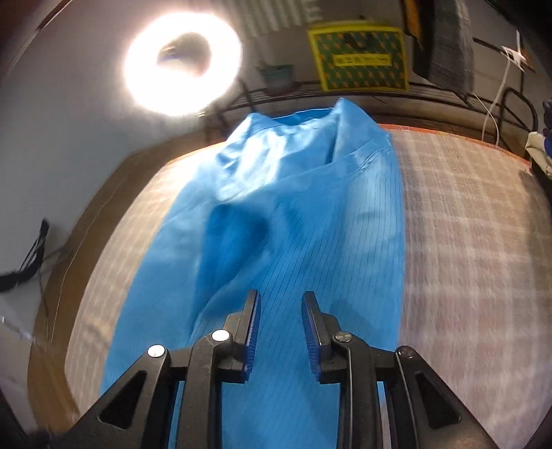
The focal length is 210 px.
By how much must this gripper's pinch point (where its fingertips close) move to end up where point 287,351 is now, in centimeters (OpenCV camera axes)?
(0.5, 3.9, 0.2)

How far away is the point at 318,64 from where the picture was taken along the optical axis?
0.565 metres

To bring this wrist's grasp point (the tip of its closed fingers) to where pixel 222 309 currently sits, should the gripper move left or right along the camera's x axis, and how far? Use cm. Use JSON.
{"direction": "left", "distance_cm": 4.6}

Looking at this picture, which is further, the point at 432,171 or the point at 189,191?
the point at 189,191

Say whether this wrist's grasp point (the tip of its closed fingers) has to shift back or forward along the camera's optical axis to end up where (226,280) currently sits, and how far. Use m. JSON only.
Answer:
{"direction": "forward", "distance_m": 0.047}

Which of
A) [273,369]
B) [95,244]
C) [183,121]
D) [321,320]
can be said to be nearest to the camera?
[321,320]

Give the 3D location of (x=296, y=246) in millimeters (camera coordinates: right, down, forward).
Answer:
(15, 5, 171)

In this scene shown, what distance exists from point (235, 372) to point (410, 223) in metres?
0.192

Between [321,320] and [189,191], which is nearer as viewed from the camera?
[321,320]

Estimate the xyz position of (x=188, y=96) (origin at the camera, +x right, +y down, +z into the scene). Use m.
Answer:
(-0.222, -0.357, 0.406)

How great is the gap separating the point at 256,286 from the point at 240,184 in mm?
154

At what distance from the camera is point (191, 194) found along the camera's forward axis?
0.291 meters

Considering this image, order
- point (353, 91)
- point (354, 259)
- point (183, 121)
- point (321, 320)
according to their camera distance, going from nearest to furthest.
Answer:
point (321, 320) < point (354, 259) < point (353, 91) < point (183, 121)

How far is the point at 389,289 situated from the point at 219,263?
140mm

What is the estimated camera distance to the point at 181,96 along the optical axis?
15.64 inches

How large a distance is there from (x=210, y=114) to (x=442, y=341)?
0.633 meters

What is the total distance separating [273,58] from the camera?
2.263ft

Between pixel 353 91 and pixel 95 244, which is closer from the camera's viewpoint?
pixel 353 91

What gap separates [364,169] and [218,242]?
0.171m

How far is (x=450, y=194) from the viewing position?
7.02 inches

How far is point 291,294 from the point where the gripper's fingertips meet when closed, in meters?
0.024

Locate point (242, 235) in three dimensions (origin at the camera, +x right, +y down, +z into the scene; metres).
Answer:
(-0.032, -0.005, 0.186)

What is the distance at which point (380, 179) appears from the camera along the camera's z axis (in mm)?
197

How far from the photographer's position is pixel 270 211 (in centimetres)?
18.4

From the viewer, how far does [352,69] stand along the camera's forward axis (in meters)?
0.537

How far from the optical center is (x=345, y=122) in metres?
0.254

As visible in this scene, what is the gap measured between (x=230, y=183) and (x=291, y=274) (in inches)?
6.71
